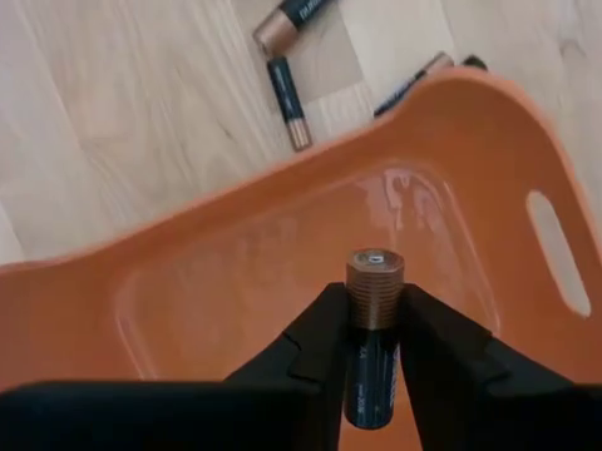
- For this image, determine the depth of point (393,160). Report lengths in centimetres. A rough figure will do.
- 19 centimetres
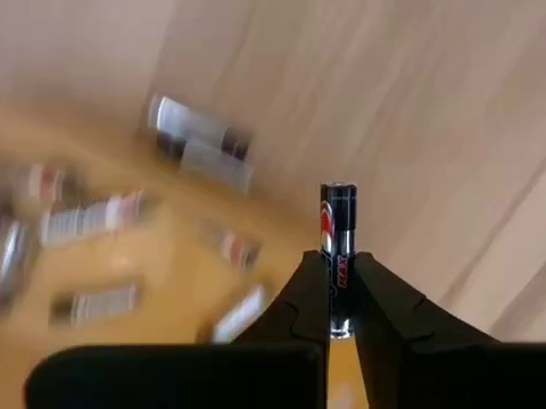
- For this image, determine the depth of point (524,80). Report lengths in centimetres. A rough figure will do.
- 16 centimetres
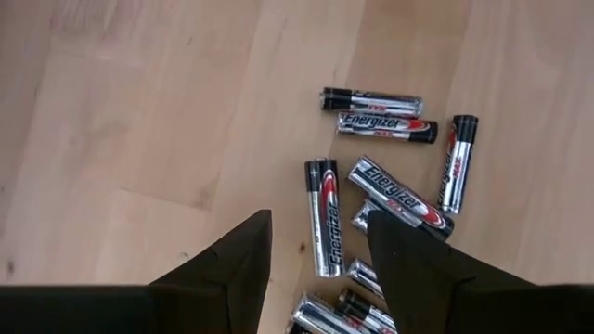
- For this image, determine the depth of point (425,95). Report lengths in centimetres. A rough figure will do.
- 13 centimetres
